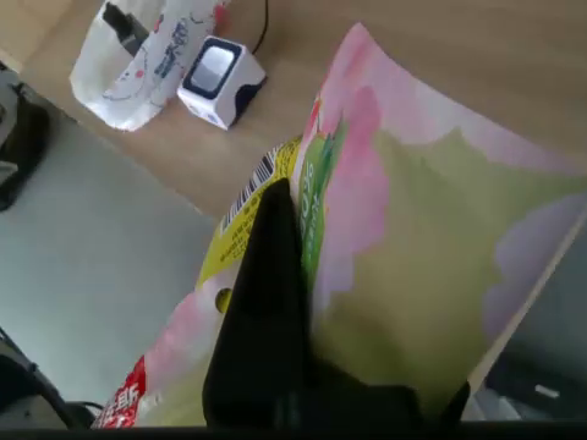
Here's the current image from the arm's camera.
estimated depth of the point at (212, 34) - 704 millimetres.
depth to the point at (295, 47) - 618 millimetres.
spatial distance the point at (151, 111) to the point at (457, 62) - 466 millimetres.
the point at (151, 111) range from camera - 656 millimetres.
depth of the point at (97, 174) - 1837 millimetres.
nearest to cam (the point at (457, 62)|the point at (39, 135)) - The point at (457, 62).
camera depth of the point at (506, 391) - 940 millimetres.
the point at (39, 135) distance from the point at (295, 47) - 1904 millimetres.
